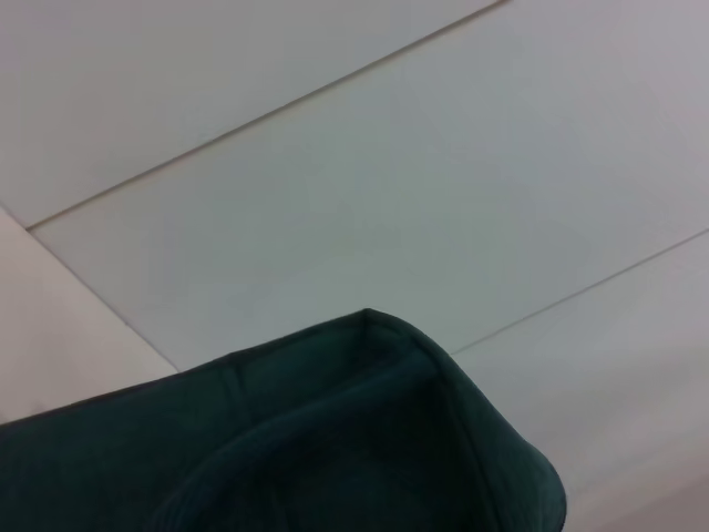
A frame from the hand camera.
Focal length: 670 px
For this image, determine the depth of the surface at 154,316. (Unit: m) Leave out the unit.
0.496
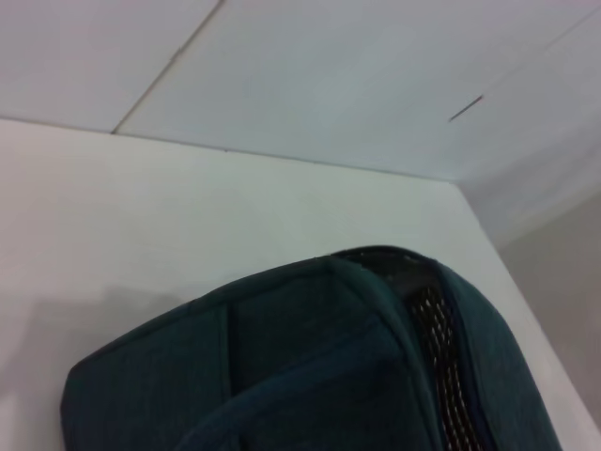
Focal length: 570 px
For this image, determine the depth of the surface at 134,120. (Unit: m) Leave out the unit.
0.415
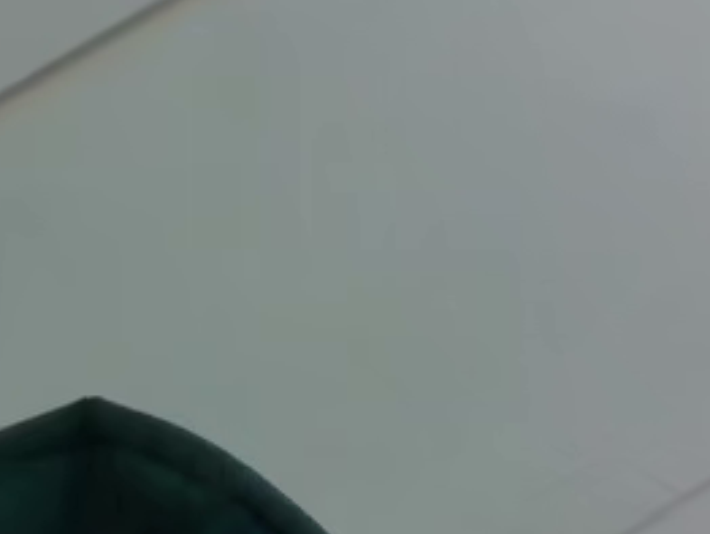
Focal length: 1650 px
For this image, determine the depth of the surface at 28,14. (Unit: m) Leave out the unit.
0.400
